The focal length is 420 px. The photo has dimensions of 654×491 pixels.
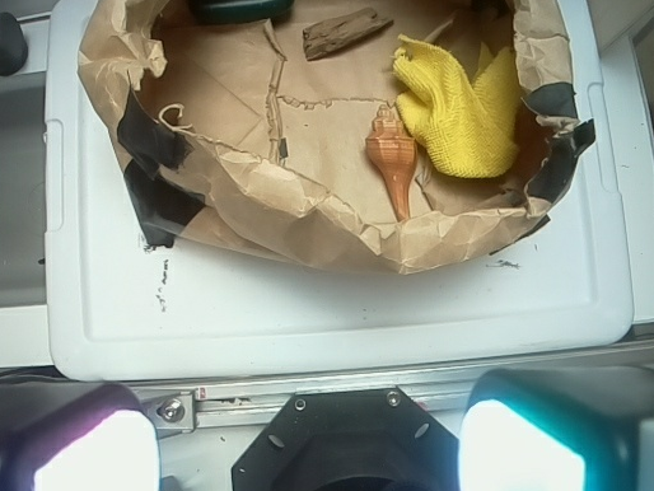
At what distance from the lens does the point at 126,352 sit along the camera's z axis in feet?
0.87

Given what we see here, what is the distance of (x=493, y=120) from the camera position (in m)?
0.25

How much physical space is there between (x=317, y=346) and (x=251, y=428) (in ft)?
0.23

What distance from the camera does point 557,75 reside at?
20.0cm

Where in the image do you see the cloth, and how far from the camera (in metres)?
(461, 110), 0.262 metres

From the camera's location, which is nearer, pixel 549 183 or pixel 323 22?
pixel 549 183

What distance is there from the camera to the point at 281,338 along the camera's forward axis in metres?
0.27

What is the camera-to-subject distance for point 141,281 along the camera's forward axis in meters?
0.27

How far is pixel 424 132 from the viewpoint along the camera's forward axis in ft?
0.89

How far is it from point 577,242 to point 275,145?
21.9cm

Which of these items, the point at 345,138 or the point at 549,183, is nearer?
the point at 549,183

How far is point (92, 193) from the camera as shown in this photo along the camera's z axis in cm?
27.6

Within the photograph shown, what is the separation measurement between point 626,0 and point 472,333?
0.795ft

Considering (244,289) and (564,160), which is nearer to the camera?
(564,160)

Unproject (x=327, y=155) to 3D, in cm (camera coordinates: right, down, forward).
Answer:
(0.1, -6.1, 28.6)

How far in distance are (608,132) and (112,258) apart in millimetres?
363

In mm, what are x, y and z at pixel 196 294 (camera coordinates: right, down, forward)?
(-86, 32, 274)

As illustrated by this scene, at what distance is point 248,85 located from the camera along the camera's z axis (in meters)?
0.29
